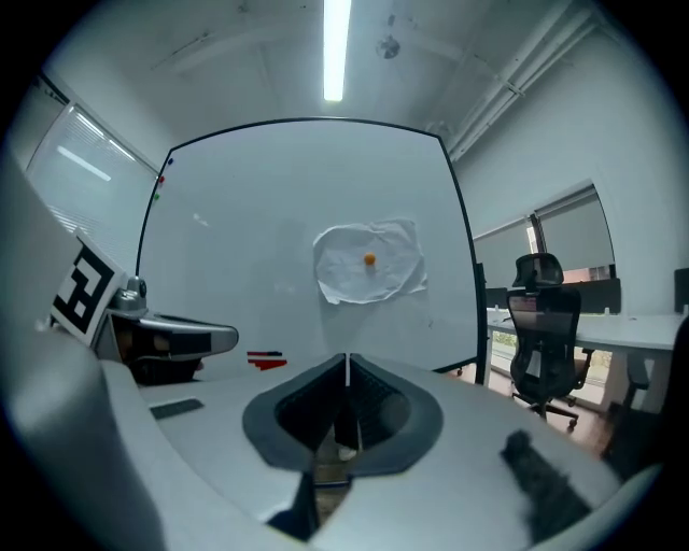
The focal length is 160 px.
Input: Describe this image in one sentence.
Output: A fisheye view from a gripper camera shows an office with a large whiteboard, a crumpled pale sheet with a small round object on it, a pair of dark gripper jaws, and an office chair by a desk on the right.
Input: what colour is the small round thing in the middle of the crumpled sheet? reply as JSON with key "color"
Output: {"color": "orange"}
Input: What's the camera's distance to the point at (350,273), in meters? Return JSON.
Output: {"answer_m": 0.409}
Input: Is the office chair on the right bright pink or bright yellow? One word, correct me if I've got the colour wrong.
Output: Black
